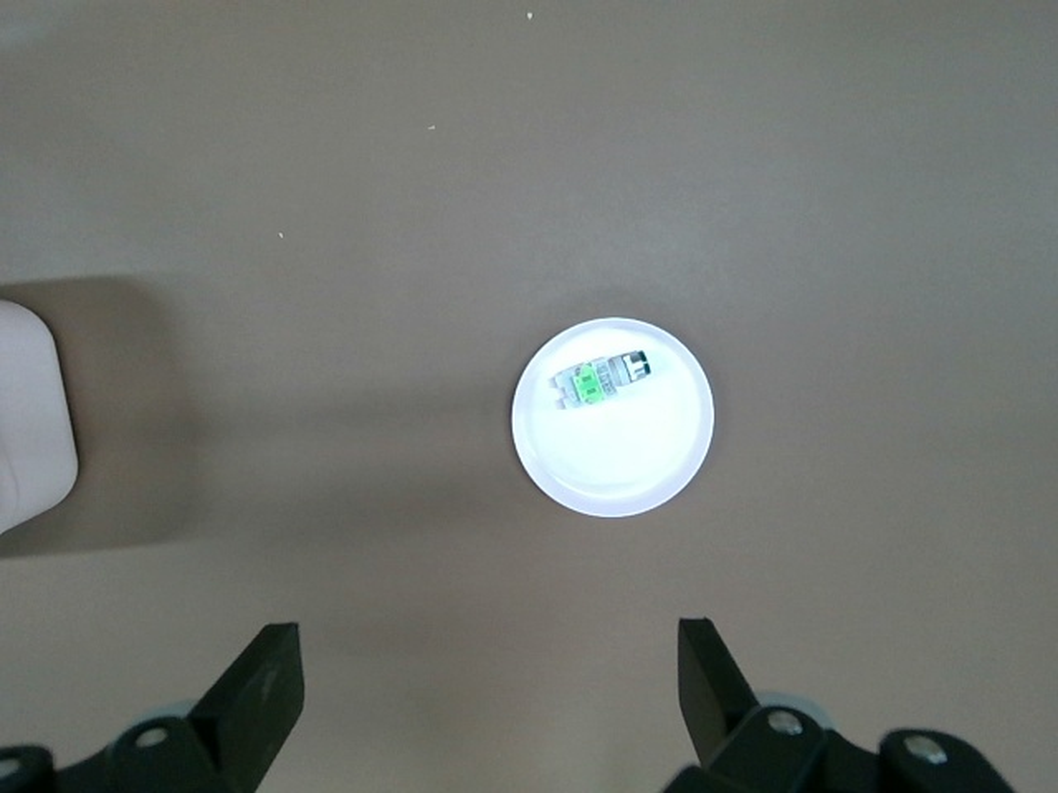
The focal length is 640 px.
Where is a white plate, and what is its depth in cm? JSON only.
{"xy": [612, 458], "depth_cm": 60.6}
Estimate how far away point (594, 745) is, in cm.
64.5
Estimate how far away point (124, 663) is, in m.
0.633
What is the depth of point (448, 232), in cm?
58.0
